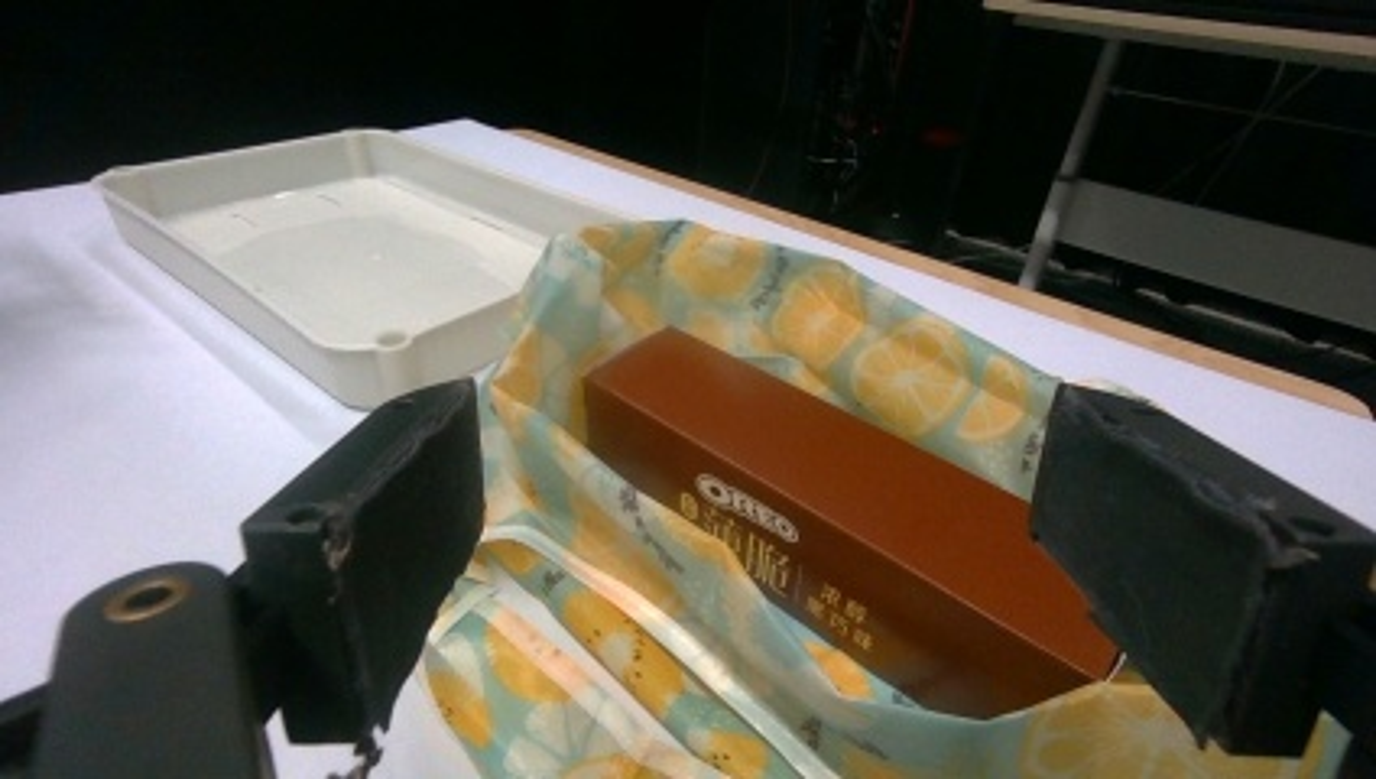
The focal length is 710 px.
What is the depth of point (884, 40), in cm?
178.0
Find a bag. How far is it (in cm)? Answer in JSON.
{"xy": [764, 309], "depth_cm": 33.8}
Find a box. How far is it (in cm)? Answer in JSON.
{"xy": [845, 524], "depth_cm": 20.7}
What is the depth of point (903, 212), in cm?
206.1
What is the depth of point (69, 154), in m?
0.751
